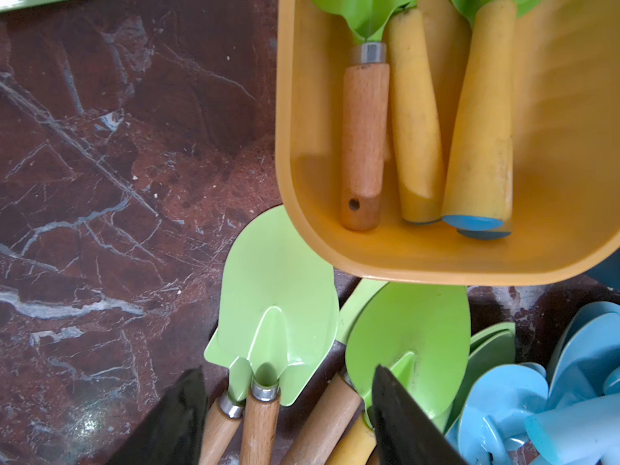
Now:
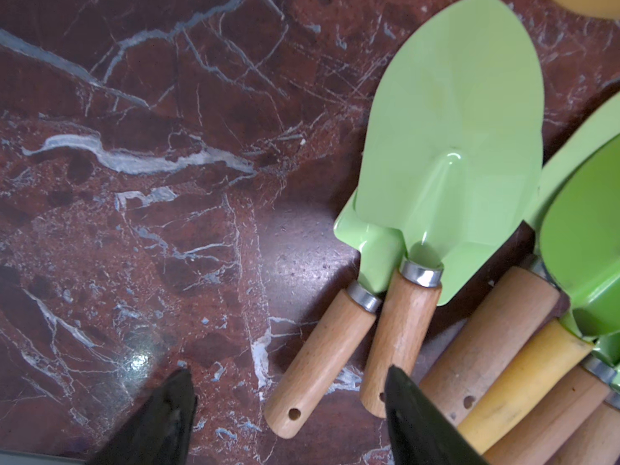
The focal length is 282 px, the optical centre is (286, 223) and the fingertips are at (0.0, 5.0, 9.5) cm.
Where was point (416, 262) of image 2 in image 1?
[259, 383]
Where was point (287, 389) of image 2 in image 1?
out of view
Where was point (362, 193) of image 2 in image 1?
[221, 330]
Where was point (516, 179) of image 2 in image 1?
[317, 324]
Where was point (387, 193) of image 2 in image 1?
[237, 332]
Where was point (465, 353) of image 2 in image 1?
[301, 445]
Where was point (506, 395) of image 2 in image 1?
out of view
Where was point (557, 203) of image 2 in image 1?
[354, 331]
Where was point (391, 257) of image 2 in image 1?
[247, 375]
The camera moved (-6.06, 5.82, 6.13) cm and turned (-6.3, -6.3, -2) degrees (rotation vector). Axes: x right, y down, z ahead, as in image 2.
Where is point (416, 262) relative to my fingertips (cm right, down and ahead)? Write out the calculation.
Same point in image 1: (259, 383)
Lens distortion: small
Without the rotation = (259, 383) rotated by (6.3, 6.3, 2) degrees = (286, 343)
Shift in x = 286 - 416 = -130 px
Pixels from centre = 286 - 286 = 0 px
Depth = (focal length * move right - pixels from centre * move ahead) / shift = (282 * (-6.06) - 0 * 6.13) / (-130) = (-1708.92 - 0) / (-130) = -1708.92 / (-130) = 13.1 cm
Right of the camera = (x - centre x) * depth / focal length = (416 - 286) * 13.1 / 282 = 6.0 cm
Down from the camera = (y - centre y) * depth / focal length = (262 - 223) * 13.1 / 282 = 1.8 cm
Offset = (right, down, depth) - fingertips = (6.0, 1.8, 13.1) - (0.0, 5.0, 9.5) = (6.0, -3.2, 3.6) cm
Is that point where the fingertips would close? no
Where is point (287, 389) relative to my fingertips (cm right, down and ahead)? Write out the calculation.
Same point in image 1: out of view, so can't triangulate
Estimated depth ≈ 15.5 cm
Right of the camera ≈ 0.0 cm
Down from the camera ≈ 8.6 cm
Offset = (right, down, depth) - fingertips = (0.0, 8.6, 15.5) - (0.0, 5.0, 9.5) = (0.0, 3.6, 6.0) cm
Is that point where the fingertips would close? no
